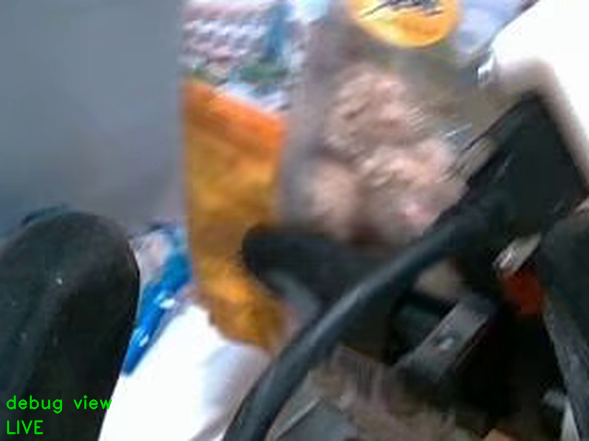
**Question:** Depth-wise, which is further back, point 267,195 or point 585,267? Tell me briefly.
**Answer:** Point 267,195.

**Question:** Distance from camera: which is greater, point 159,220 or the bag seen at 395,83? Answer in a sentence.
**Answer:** That's point 159,220.

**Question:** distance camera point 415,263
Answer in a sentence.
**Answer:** I'd say 16.6 centimeters.

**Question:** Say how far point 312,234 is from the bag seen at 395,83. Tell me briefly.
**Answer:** Around 4.9 centimeters, point to point.

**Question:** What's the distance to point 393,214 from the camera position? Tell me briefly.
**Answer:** About 22.4 centimeters.

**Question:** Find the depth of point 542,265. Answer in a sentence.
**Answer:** Its depth is about 10.2 centimeters.

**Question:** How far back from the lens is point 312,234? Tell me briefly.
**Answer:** Estimated at 23.4 centimeters.

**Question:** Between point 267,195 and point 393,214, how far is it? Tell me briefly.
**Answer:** Best guess: 4.0 centimeters.

